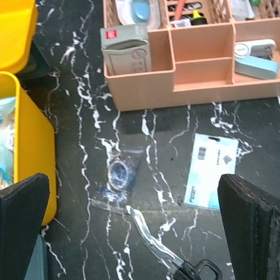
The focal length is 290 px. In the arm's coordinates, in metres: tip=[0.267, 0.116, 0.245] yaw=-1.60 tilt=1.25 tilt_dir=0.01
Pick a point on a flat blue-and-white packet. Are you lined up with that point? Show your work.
Flat blue-and-white packet: at (211, 170)
Where the gripper would land if lowered straight down: (157, 225)
Offset right in the picture ≈ 0.072 m
Offset up in the picture ≈ 0.069 m
Picture right, in the arm's axes = (cos(yaw), sin(yaw)) = (cos(-1.60), sin(-1.60)) = (-0.029, -1.000)
Picture up, in the arm's axes = (-sin(yaw), cos(yaw)) = (1.000, -0.029)
Move = offset right · picture right + offset up · picture up = 0.072 · (-0.029, -1.000) + 0.069 · (1.000, -0.029) = (0.067, -0.074) m
New position = tip + move = (0.267, 0.116) + (0.067, -0.074) = (0.334, 0.042) m
Distance to move = √(0.067² + (-0.074)²) = 0.100 m
Lined up (within 0.02 m)? 0.100 ≥ 0.02, so no
